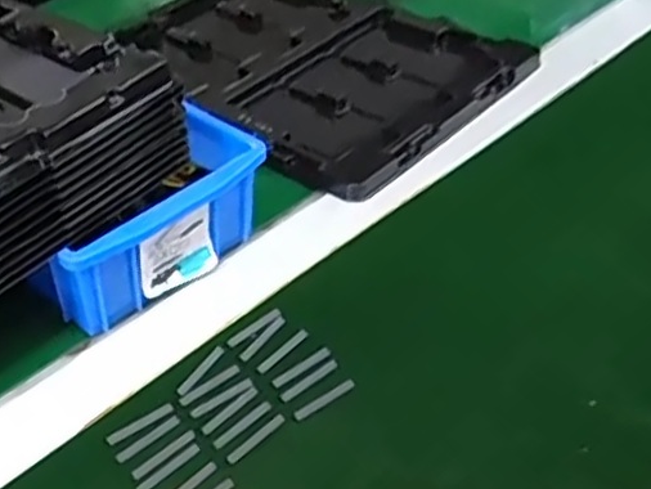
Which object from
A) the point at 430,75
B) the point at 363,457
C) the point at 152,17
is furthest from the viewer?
the point at 152,17

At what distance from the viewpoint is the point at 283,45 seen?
680mm

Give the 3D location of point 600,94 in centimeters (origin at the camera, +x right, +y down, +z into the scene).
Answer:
(16.6, -9.0, 57.2)

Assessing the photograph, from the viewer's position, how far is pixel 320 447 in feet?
1.23

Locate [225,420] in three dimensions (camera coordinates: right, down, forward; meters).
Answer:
(-0.047, 0.083, 0.383)

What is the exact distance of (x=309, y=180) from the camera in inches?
20.74

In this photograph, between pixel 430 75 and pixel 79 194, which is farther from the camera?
pixel 430 75

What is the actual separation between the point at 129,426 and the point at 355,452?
0.348 ft

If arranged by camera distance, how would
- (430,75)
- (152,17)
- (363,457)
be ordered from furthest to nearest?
(152,17)
(430,75)
(363,457)

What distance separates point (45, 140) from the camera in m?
0.36

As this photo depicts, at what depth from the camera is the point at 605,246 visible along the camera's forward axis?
1.611ft

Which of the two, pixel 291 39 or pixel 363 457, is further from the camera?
pixel 291 39

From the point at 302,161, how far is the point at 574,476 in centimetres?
24.8

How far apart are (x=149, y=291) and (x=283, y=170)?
143mm

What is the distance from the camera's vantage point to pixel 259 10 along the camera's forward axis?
71.3 centimetres

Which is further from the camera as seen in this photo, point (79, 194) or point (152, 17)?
point (152, 17)

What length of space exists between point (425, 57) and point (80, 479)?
0.42m

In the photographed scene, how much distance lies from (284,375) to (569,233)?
0.617ft

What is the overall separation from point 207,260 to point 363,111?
0.20 meters

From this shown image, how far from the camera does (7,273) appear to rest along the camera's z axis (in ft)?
1.18

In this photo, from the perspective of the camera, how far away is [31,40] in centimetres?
42.5

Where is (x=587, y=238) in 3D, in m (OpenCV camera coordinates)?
(0.140, -0.001, 0.493)

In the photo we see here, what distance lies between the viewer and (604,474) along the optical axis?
15.14 inches
